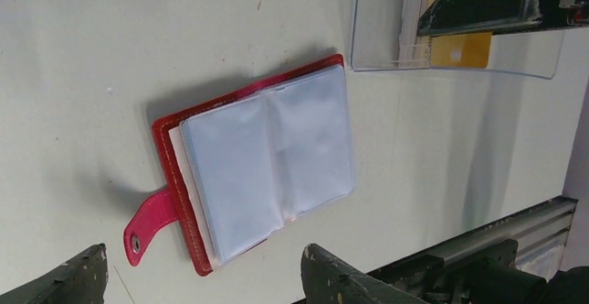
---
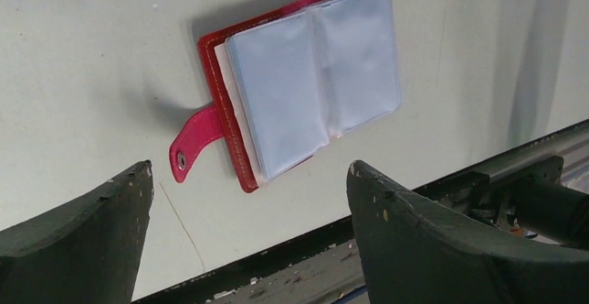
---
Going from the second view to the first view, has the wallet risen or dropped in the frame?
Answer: Dropped
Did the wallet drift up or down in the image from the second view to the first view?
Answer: Down
